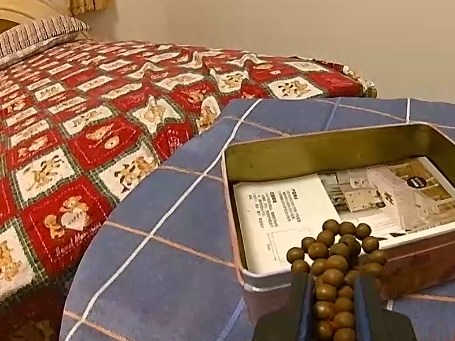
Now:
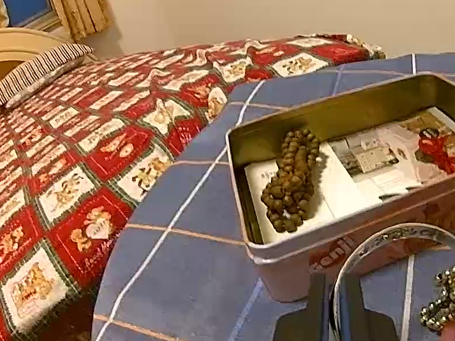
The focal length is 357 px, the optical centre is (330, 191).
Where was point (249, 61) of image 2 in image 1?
[245, 74]
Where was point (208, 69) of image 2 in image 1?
[204, 75]
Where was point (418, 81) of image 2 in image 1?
[413, 129]
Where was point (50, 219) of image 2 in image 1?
[25, 197]
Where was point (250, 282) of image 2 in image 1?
[231, 303]
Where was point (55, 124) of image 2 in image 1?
[40, 97]
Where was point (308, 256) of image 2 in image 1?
hidden
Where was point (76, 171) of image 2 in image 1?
[57, 152]
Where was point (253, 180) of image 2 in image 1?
[241, 200]
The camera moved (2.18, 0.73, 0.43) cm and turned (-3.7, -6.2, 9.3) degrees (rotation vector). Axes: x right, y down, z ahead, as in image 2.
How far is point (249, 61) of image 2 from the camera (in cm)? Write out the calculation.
Same point in image 1: (245, 74)
Lens distortion: too large to triangulate
Depth ≈ 52.9 cm
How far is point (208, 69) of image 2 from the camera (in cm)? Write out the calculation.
Same point in image 1: (204, 75)
Lens distortion: too large to triangulate
Depth ≈ 55.3 cm
